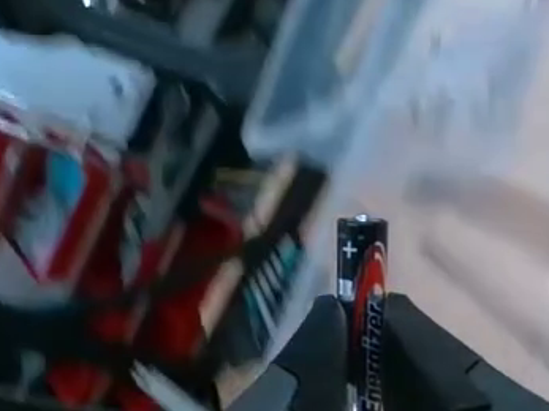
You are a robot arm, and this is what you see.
Q1. What is the distance between the black battery @ (364, 288) and the spot at pixel (84, 345), measured point to point?
A1. 60.5 cm.

Q2. What's the distance to the spot at pixel (29, 256) from the camera position?
A2. 252.5 cm.

Q3. More than 5 cm between the camera and the black battery @ (364, 288)? Reply YES or NO.
A3. YES.

Q4. Let me check the distance from the spot at pixel (24, 94) to the spot at pixel (29, 256).
A4. 75.3 cm.

Q5. I'm trying to figure out if the spot at pixel (431, 163) or the spot at pixel (24, 94) is closer to the camera. Which?
A5. The spot at pixel (431, 163).

Q6. Length of the straight line joining the spot at pixel (304, 225) and the spot at pixel (431, 163)?
A6. 22.1 cm.

Q7. the camera and the spot at pixel (84, 345) more than 100 cm apart? Reply YES or NO.
A7. NO.

